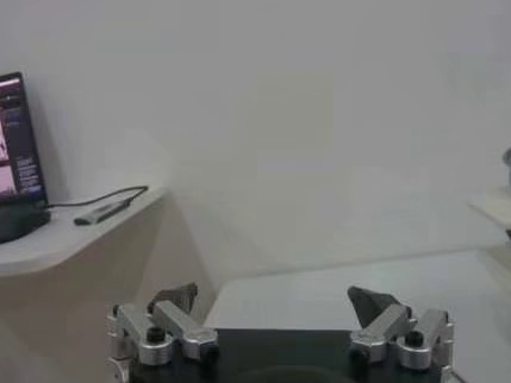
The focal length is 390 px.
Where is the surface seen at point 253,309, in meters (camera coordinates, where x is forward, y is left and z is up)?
(0.627, 0.004, -0.190)

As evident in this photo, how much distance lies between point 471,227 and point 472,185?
0.245ft

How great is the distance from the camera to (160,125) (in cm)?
73.0

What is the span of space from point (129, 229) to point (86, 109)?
24.5 cm

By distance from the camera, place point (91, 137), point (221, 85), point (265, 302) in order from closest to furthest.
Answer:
point (265, 302), point (221, 85), point (91, 137)

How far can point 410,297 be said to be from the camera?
0.568 metres

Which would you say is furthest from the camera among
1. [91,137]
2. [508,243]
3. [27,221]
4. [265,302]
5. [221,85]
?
[91,137]

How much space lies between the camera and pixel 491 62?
618 millimetres

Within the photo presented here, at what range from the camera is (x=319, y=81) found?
2.185ft

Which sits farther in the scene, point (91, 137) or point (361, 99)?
point (91, 137)

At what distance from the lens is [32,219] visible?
57.8 centimetres

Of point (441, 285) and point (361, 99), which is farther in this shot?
point (361, 99)

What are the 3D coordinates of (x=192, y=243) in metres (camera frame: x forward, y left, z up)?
(0.769, 0.123, -0.101)

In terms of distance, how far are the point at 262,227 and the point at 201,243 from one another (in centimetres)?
12.8

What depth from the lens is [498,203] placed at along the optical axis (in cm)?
33.6

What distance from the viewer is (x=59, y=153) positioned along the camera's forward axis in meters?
0.777

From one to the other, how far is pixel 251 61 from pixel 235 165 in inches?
7.20

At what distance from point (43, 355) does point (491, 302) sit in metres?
0.922

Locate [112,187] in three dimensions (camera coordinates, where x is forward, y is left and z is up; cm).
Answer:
(77.2, 28.1, 0.8)

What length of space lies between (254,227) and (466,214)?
373 mm

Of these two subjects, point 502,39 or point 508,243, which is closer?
point 508,243

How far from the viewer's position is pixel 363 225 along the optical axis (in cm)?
70.0

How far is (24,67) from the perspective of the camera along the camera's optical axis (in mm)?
752
